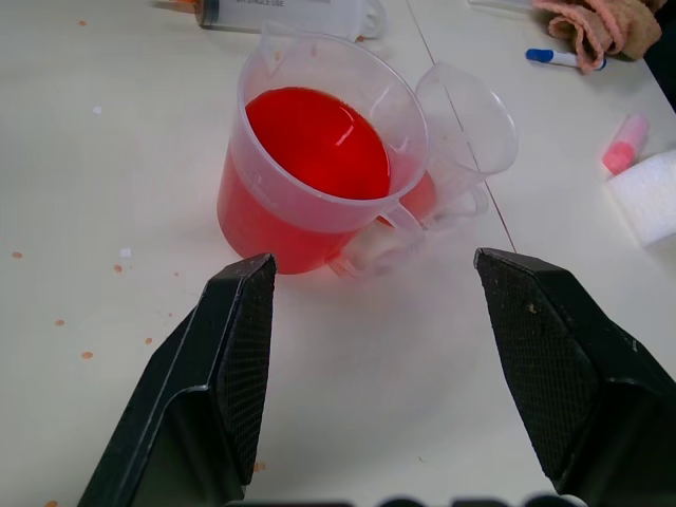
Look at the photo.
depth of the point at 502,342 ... 4 in
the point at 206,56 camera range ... 12 in
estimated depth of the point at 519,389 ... 3 in
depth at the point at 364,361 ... 10 in
